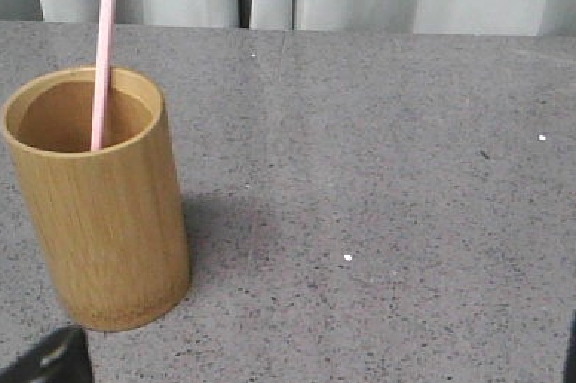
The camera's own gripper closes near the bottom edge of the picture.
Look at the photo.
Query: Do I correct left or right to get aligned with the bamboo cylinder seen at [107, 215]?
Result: left
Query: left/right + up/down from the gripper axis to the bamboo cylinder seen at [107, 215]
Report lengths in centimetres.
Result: 11.1cm left, 7.5cm down
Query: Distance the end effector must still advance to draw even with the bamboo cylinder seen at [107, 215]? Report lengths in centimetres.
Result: 23.0cm
